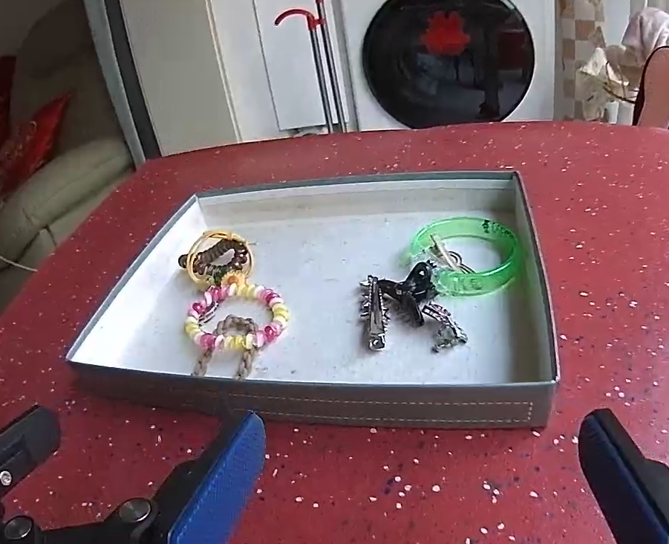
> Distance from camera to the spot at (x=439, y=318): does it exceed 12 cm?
Yep
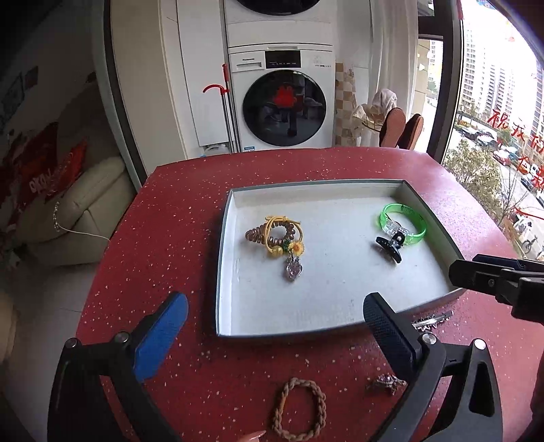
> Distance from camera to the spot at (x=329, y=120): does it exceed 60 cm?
Yep
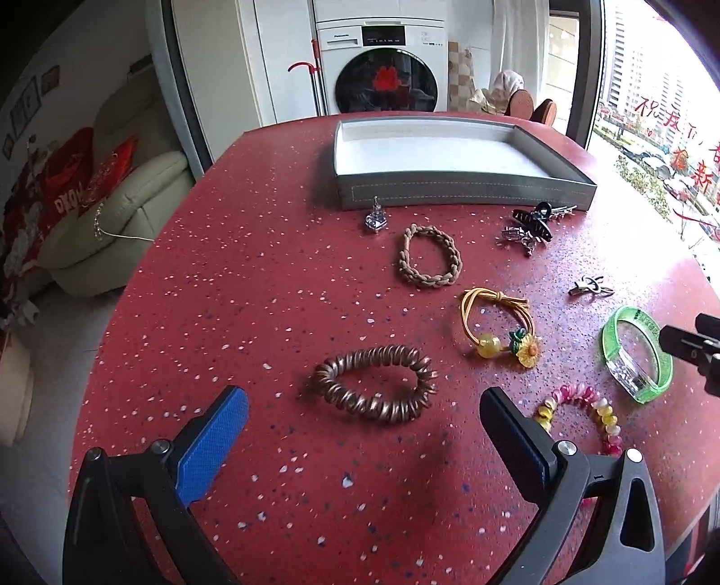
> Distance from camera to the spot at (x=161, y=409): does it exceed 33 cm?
Nope
